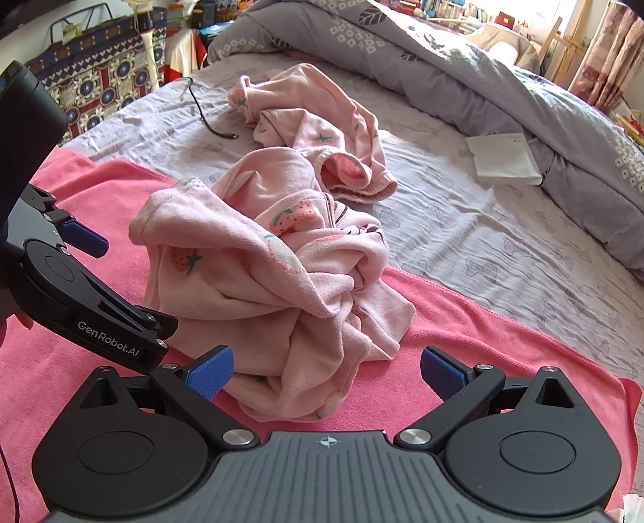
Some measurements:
more distant of pixel column 298, row 325 / pixel column 269, row 53: pixel column 269, row 53
pixel column 382, row 85 observed depth: 0.62 m
distance camera to the grey duvet at column 523, row 121: 0.49 m
distance between pixel column 155, row 196 and the white folded paper at column 503, row 159: 0.58 m
